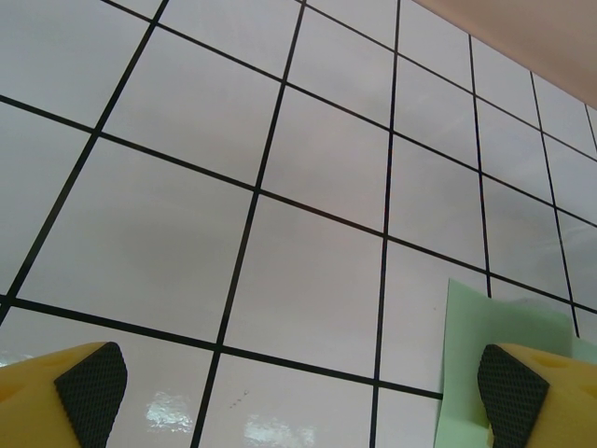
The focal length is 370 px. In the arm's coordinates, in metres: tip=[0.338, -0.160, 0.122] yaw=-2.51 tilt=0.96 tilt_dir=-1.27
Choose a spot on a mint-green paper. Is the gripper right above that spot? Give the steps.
Mint-green paper: at (479, 321)
Going straight down, the gripper lands at: (207, 376)
Offset right in the picture ≈ 0.199 m
Offset up in the picture ≈ 0.040 m
Picture right, in the arm's axes = (cos(yaw), sin(yaw)) = (cos(-2.51), sin(-2.51)) = (-0.807, -0.590)
Picture up, in the arm's axes = (-sin(yaw), cos(yaw)) = (0.590, -0.807)
Move = offset right · picture right + offset up · picture up = 0.199 · (-0.807, -0.590) + 0.040 · (0.590, -0.807) = (-0.137, -0.150) m
Goal = tip + move = (0.338, -0.160) + (-0.137, -0.150) = (0.201, -0.310) m
Length of the move = √((-0.137)² + (-0.150)²) = 0.203 m
Lined up (within 0.02 m)? 0.203 ≥ 0.02, so no
